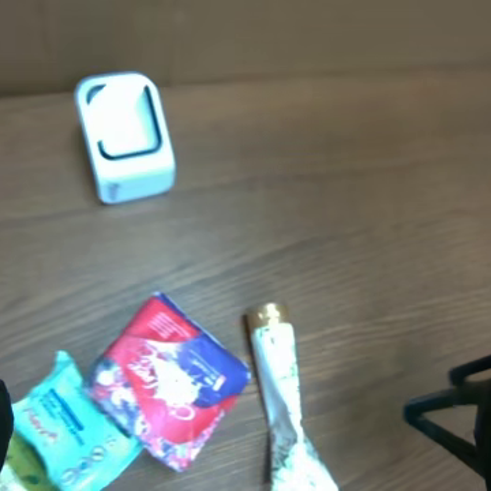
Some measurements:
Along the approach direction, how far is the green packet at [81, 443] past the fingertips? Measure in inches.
8.9 in from the fingertips.

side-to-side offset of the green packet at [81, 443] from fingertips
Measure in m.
It comes to 0.149 m left.

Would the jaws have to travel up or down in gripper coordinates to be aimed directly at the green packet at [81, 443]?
It's down in the gripper's frame.

